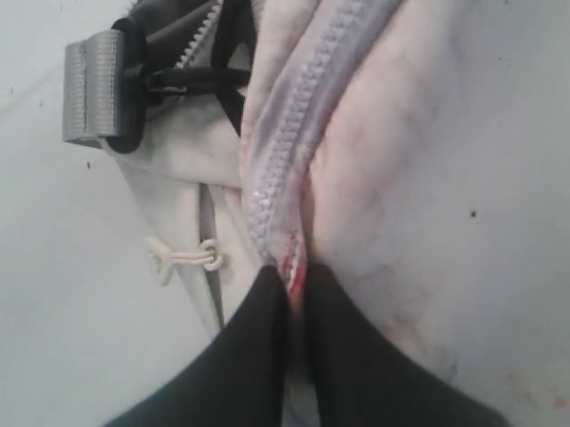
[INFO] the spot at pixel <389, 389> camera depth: 0.065 meters.
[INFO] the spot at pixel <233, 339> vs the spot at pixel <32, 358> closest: The spot at pixel <233, 339>.
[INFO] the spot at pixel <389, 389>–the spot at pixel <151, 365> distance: 0.189 meters.
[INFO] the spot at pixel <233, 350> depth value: 0.079 meters.
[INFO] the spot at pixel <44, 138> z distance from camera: 0.224 meters.
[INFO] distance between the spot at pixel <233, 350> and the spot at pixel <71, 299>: 0.178 meters.
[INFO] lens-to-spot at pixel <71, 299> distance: 0.225 meters.
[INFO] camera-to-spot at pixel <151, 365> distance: 0.224 meters.
